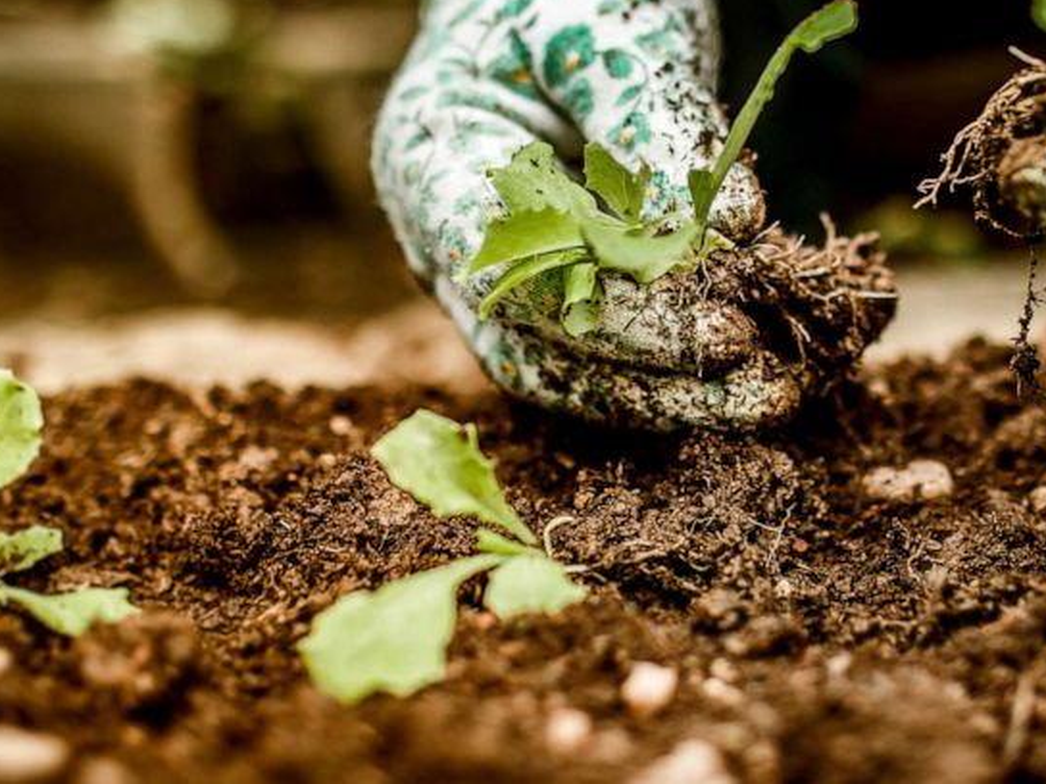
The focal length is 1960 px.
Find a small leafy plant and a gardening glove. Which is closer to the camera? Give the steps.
Small leafy plant: pixel (616, 202), depth ~ 50.6 cm
Gardening glove: pixel (568, 79), depth ~ 57.0 cm
Comparison: 50.6 < 57.0
Closer to the camera: small leafy plant
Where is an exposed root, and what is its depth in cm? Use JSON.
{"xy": [810, 296], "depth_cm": 53.4}
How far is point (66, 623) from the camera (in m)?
0.467
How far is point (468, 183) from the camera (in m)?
0.550
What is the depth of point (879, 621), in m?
0.481
